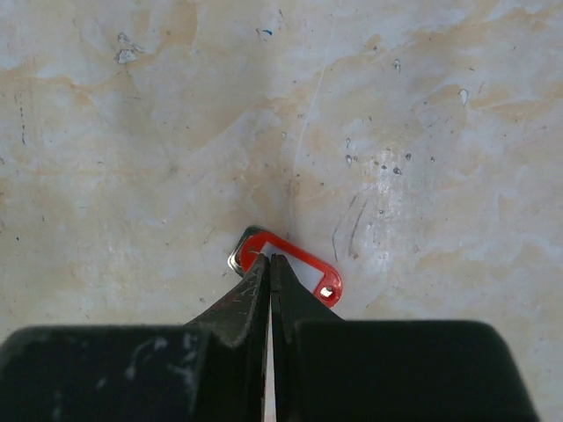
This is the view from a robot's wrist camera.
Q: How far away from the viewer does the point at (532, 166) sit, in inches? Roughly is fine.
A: I'd estimate 6 inches.
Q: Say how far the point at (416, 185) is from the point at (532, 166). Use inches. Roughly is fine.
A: Approximately 2 inches.
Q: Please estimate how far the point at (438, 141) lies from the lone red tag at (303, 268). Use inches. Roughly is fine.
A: They're about 3 inches apart.
